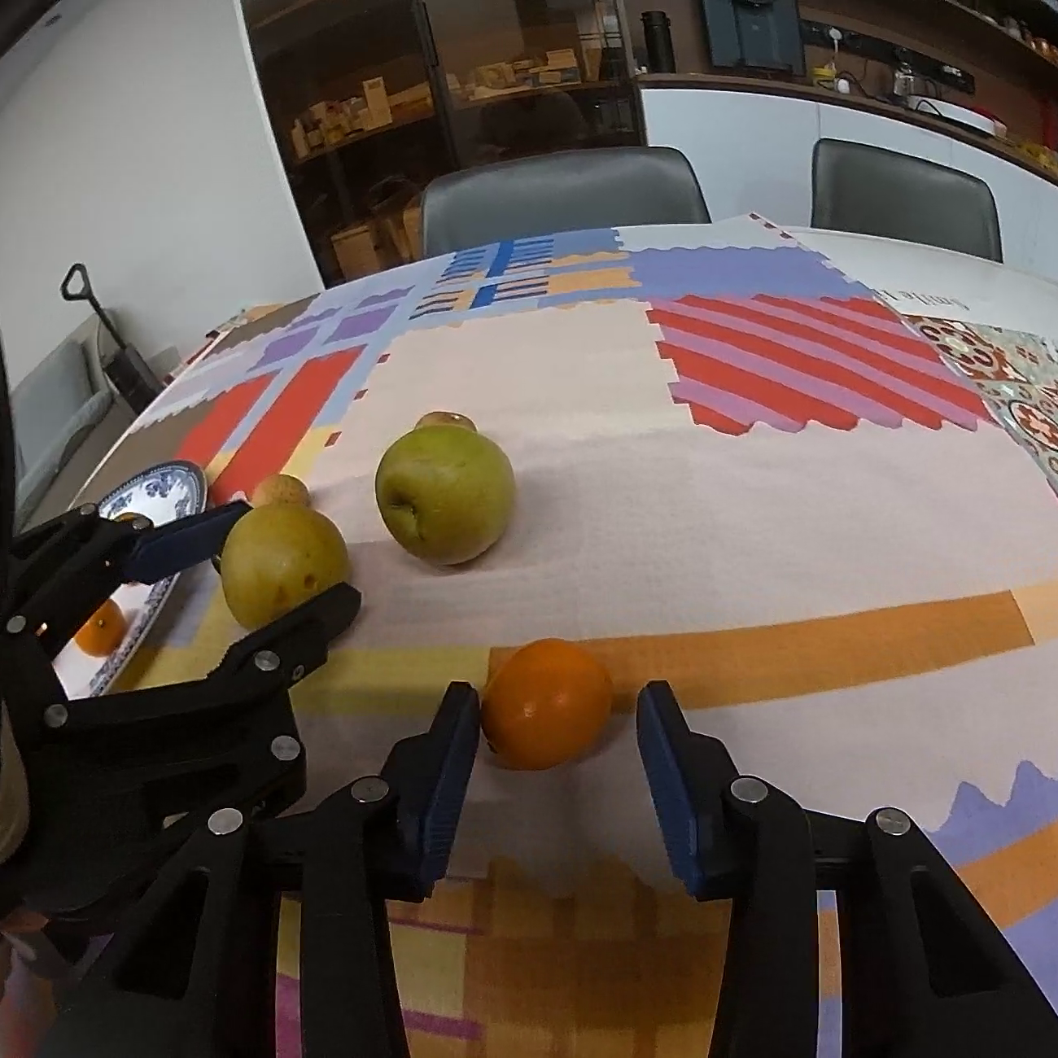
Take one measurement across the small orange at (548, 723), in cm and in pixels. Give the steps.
Real size ≈ 3.2 cm
Edge pixels: (548, 639), (548, 769)
Apparent size = 769 - 639 = 130 px
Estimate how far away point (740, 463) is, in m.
0.19
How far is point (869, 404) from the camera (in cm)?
21.1
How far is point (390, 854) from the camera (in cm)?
6.6
